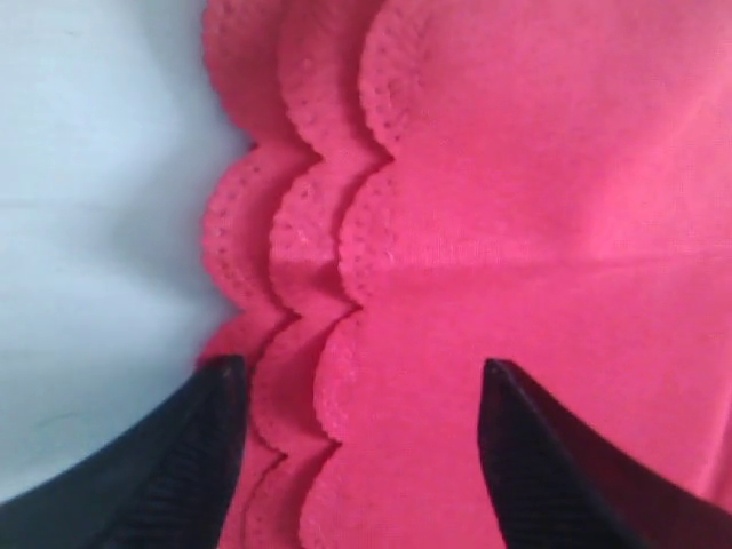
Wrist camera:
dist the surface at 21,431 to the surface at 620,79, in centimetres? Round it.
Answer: 15
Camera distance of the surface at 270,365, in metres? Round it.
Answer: 0.13
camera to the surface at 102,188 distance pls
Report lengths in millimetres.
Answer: 104
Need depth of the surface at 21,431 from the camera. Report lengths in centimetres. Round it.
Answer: 11
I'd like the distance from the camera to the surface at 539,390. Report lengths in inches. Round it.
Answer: 4
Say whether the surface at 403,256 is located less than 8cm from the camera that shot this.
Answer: no
